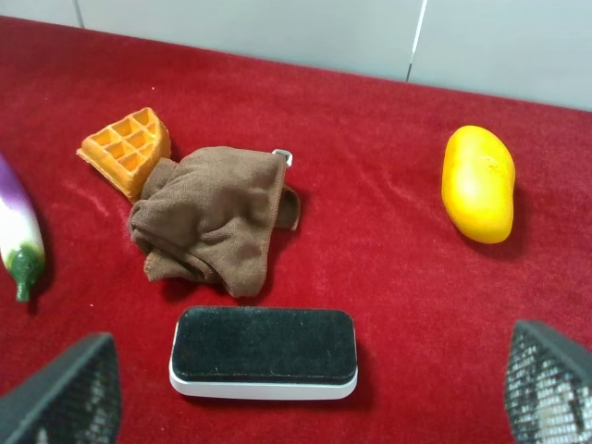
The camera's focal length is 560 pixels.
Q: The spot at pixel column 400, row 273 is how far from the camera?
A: about 439 mm
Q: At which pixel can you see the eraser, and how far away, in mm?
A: column 265, row 351, 345 mm
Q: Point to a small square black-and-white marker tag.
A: not found
